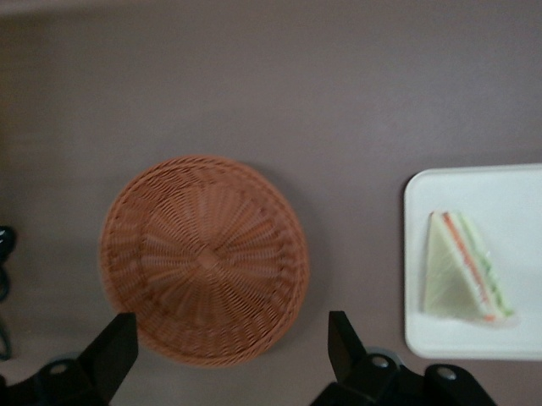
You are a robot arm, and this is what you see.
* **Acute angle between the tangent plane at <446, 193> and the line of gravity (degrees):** 89
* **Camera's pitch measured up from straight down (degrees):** 9
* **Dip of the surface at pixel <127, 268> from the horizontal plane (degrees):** 56
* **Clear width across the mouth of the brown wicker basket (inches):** 10.8
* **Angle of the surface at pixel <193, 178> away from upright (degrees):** 34
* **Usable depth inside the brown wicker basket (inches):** 1.6
